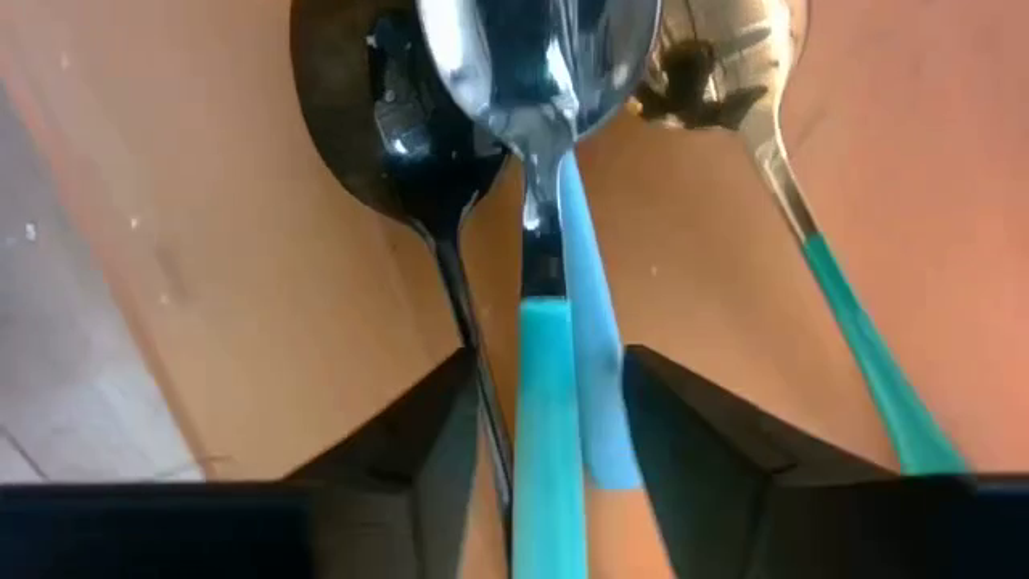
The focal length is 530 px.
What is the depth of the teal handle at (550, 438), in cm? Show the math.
Physical span ≈ 1.1 cm
Edge pixels: (516, 438), (578, 438)
Span in the image = 578 - 516 = 62 px
Depth = focal length * physical span / span in the image = 530 * 1.1 / 62 = 9.4 cm
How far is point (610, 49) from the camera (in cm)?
8.2
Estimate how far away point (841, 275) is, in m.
0.118
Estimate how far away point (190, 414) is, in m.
0.147
